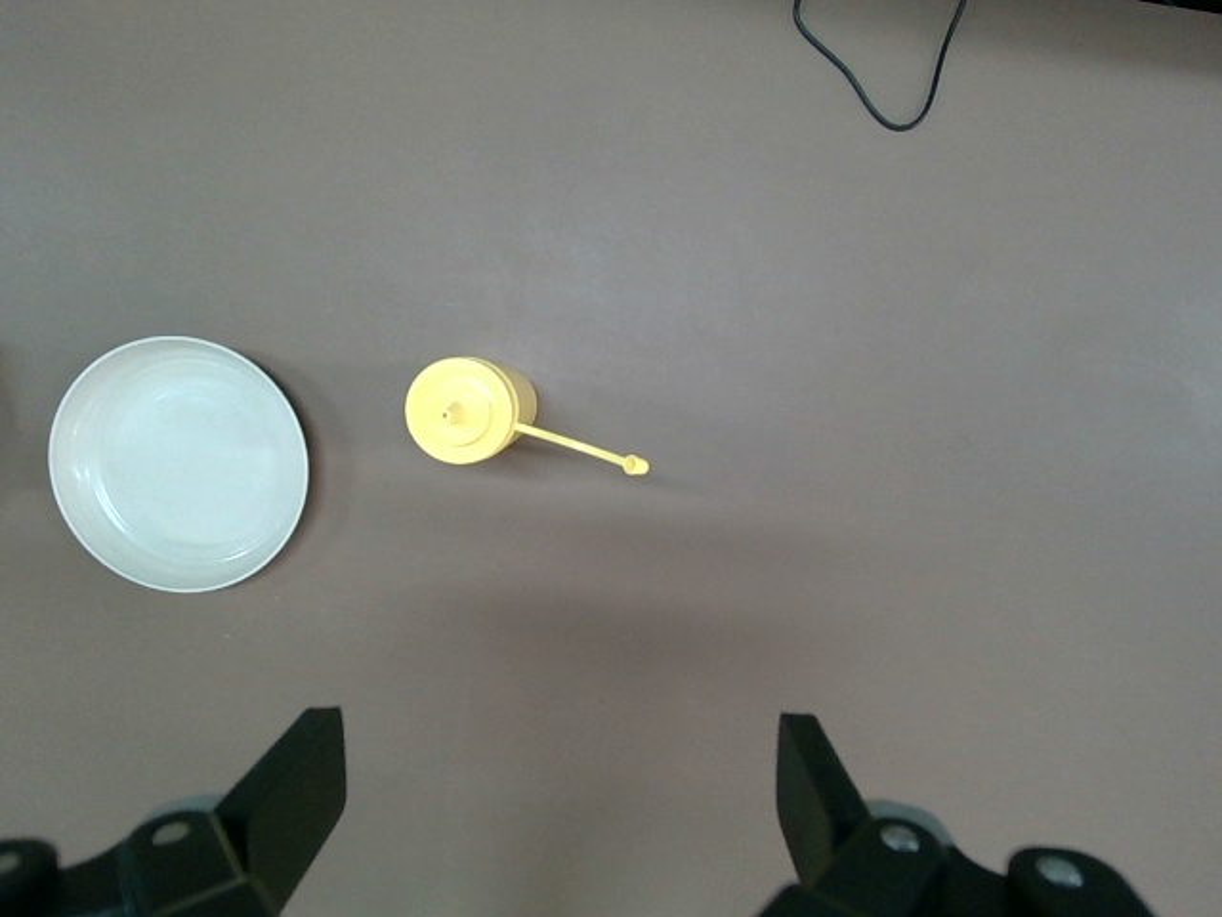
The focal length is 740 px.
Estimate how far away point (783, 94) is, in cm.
56.6
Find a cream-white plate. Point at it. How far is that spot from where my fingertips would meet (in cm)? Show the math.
Where the fingertips would meet: at (567, 730), depth ≈ 16.4 cm
Cream-white plate: at (176, 457), depth ≈ 58.2 cm
Ahead = object depth − fingertip depth = 58.2 − 16.4 = 41.8 cm
Right of the fingertips ≈ -33.7 cm
Down from the fingertips ≈ -6.3 cm
Straight-line distance = √(ahead² + right² + down²) = √(41.8² + (-33.7)² + (-6.3)²) = 54.1 cm
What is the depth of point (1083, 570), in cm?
60.4
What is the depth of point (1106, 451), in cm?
59.5
